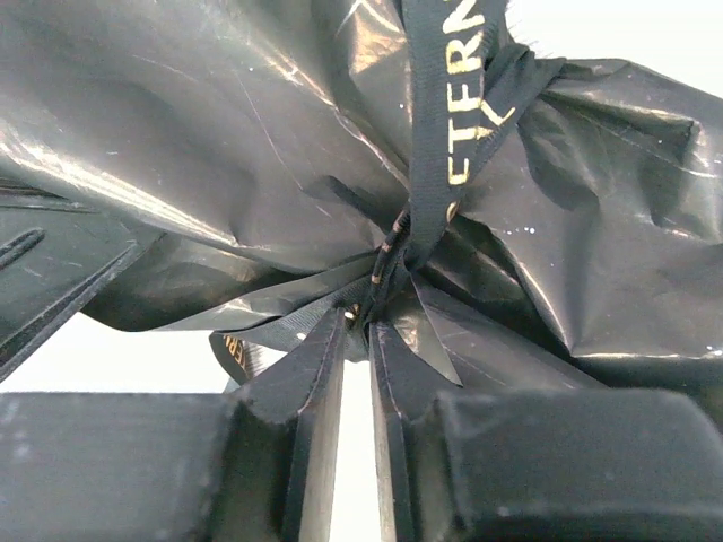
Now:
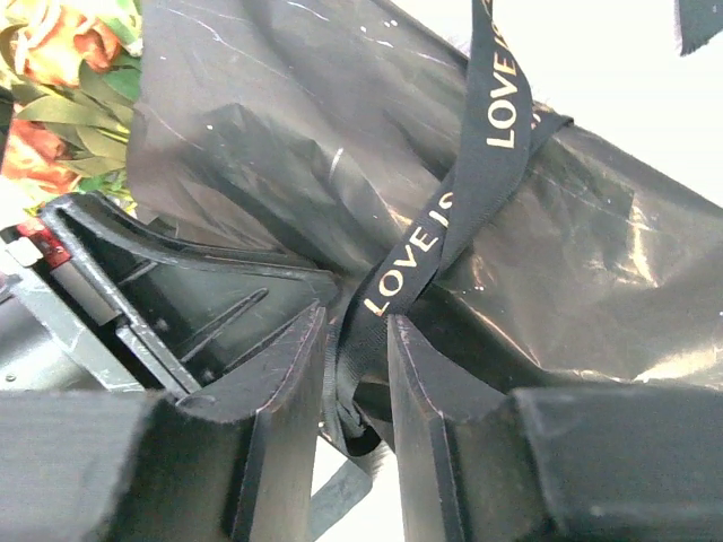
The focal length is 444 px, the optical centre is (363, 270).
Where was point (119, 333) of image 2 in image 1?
out of view
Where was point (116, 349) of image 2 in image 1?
out of view
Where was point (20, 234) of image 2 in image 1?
out of view
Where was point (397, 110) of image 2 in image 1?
out of view
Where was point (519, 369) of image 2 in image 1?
[541, 342]
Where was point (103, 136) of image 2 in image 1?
out of view
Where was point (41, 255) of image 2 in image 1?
out of view
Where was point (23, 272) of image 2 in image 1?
out of view
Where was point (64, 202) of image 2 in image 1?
out of view
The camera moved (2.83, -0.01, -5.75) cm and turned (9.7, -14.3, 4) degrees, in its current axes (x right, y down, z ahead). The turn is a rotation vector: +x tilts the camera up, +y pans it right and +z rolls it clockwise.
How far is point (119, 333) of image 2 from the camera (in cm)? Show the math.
Match in image 1: out of view, so can't triangulate
Estimated depth ≈ 17.6 cm
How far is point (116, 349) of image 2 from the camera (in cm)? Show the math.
Match in image 1: out of view, so can't triangulate
Estimated depth ≈ 17.7 cm
